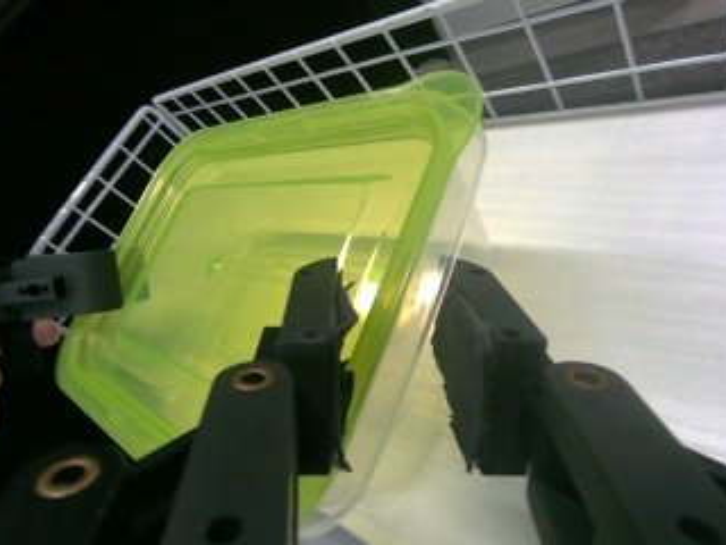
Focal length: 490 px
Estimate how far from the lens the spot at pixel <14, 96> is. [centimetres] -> I'd estimate 92.7 cm.
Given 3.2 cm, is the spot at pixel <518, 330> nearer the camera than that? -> no
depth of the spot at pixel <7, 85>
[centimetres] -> Estimated at 92.0 cm.
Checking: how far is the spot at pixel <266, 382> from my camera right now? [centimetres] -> Approximately 6.6 cm.
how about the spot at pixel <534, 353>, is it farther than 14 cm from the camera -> no
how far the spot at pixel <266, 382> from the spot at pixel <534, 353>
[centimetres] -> It's about 3.9 cm.
